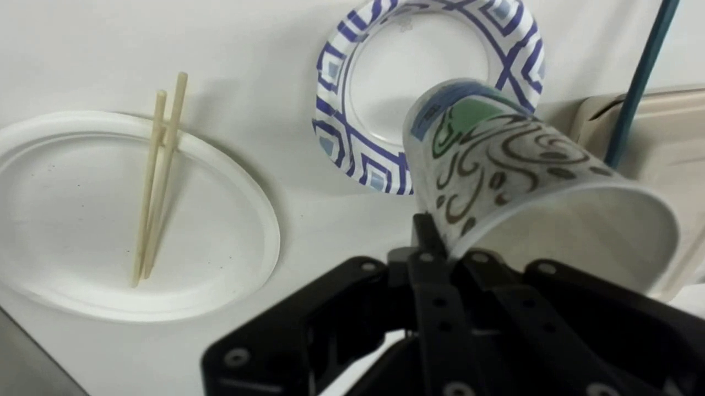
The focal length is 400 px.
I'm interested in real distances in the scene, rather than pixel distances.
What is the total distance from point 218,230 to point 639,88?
32.4 centimetres

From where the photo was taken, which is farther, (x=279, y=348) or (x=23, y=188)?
(x=23, y=188)

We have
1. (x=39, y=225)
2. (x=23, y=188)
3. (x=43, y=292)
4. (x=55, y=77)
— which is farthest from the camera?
(x=43, y=292)

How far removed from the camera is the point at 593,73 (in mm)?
301

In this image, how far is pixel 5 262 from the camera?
1.063 feet

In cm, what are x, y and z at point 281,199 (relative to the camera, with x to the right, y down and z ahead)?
(-6.1, 0.0, 33.7)

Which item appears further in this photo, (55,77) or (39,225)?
(39,225)

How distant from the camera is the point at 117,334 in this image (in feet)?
1.389

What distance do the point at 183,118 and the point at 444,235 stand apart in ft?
0.703

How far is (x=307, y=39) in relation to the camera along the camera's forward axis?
10.10 inches

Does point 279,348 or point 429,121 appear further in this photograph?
point 429,121

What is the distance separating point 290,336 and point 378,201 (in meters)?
0.264

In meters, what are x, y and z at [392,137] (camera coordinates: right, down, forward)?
(0.029, -0.048, 0.310)

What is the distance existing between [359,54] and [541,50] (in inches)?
4.45

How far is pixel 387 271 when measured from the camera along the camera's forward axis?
12.3 centimetres

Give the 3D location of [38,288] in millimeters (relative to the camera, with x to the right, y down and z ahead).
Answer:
(-271, 76, 346)

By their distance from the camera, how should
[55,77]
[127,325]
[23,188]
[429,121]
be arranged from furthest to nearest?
[127,325] → [23,188] → [55,77] → [429,121]

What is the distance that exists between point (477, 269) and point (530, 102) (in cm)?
18.8

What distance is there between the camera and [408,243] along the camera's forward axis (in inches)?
15.39

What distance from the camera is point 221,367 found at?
8.2 cm

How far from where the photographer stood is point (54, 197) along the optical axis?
0.303 meters

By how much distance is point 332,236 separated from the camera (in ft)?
1.220

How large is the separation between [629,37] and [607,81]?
0.107ft
